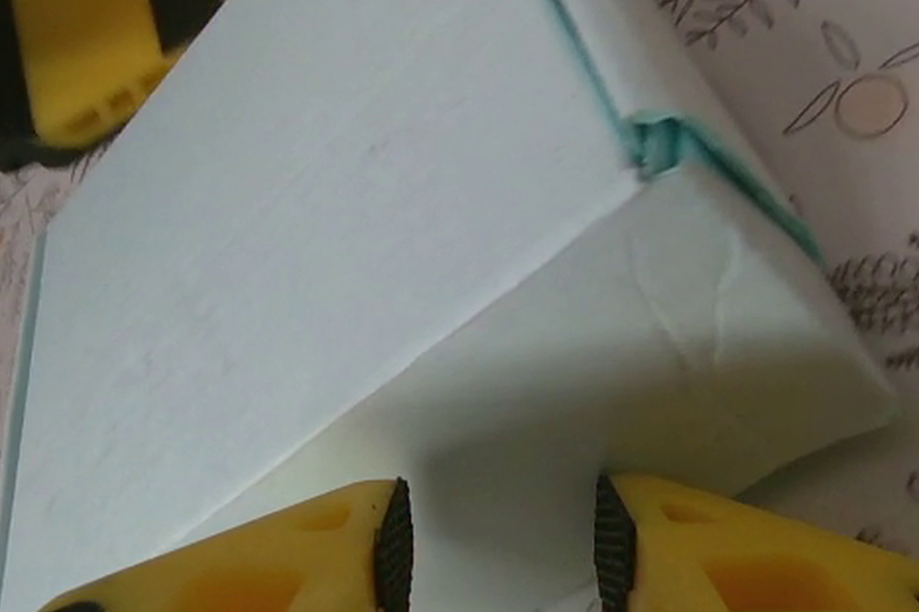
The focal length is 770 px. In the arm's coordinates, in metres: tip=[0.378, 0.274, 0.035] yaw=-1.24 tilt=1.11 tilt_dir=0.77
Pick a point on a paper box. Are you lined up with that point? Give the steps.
Paper box: pixel (437, 225)
Going straight down, the gripper lands at: (507, 512)
Gap right in the picture ≈ 0.010 m, after correcting for the viewing angle (in raw pixels, the point is left of the landing spot)
Gap up in the picture ≈ 0.027 m
Picture right, in the arm's axes = (cos(yaw), sin(yaw)) = (cos(-1.24), sin(-1.24)) = (0.325, -0.946)
Picture up, in the arm's axes = (-sin(yaw), cos(yaw)) = (0.946, 0.325)
Move = gap right * picture right + gap up * picture up = 0.010 * (0.325, -0.946) + 0.027 * (0.946, 0.325) = (0.029, -0.001) m
Target = tip + move = (0.378, 0.274) + (0.029, -0.001) = (0.407, 0.273) m
Distance to move = sqrt(0.029^2 + (-0.001)^2) = 0.029 m
Lined up (within 0.02 m)? 0.029 >= 0.02, so no
